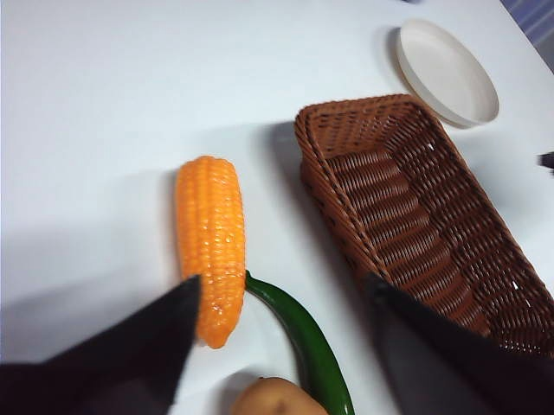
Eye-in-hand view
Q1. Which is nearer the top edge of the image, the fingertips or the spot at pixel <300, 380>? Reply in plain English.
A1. The fingertips are closer to the top edge than the spot at pixel <300, 380>.

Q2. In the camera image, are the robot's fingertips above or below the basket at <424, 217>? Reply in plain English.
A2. The robot's fingertips appear below the basket at <424, 217> in the camera image.

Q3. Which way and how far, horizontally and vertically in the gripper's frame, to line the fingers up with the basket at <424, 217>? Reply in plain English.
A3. You'd move 14.8 cm to the right and 8.3 cm down.

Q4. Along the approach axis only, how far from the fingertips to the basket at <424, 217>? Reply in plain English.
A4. 27.1 cm ahead.

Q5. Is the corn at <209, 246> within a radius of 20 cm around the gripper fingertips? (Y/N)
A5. Y

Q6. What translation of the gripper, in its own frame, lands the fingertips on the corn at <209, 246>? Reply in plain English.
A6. The fingertips will meet the corn at <209, 246> after a gripper-frame move of 4.8 cm to the left, 4.1 cm down and 11.4 cm forward.

